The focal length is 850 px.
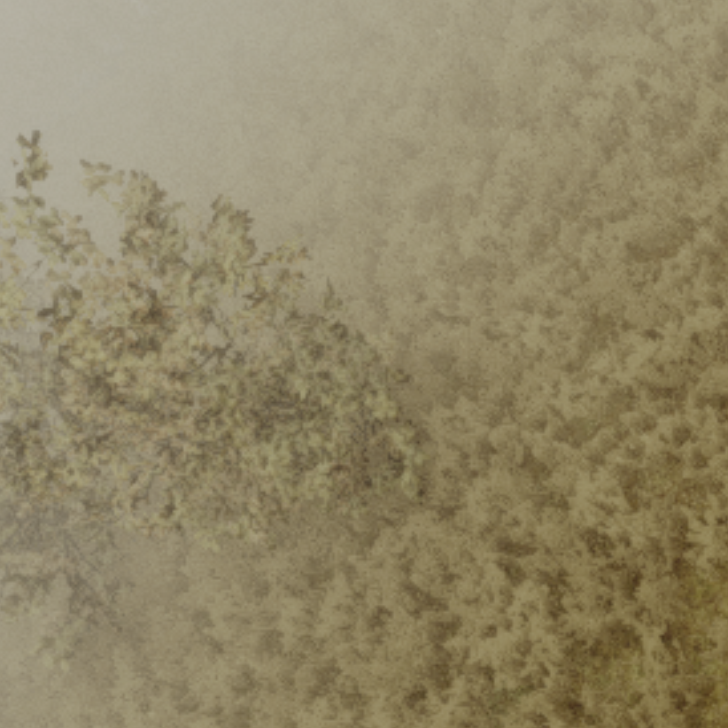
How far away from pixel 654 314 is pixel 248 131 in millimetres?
10270

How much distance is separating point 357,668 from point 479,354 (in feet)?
10.4

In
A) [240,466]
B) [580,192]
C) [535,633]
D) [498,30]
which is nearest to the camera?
[535,633]

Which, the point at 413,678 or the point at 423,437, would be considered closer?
the point at 413,678

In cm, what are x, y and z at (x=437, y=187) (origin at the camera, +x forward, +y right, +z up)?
(1119, 100, 215)

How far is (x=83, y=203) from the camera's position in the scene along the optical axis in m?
20.9

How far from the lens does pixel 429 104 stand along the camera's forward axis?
12311mm

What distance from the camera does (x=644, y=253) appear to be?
26.6ft

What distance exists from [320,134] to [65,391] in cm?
712

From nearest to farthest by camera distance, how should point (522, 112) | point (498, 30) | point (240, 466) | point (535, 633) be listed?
1. point (535, 633)
2. point (240, 466)
3. point (522, 112)
4. point (498, 30)

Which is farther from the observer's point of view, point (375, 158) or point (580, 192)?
point (375, 158)

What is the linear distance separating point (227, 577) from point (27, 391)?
3113 mm

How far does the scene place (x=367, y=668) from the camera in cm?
707

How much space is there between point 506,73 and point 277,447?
5.56 metres

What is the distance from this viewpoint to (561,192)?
9187mm

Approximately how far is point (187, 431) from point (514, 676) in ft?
11.2

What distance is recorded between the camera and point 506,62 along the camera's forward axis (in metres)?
10.7

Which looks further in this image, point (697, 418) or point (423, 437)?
point (423, 437)

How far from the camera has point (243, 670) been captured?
30.5 feet

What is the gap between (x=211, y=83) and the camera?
18241mm

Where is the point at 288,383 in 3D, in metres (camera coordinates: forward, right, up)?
(8.29, -0.64, -0.24)

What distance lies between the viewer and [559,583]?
6954 mm

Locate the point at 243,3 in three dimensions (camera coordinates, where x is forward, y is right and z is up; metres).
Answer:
(19.57, -2.17, 7.11)
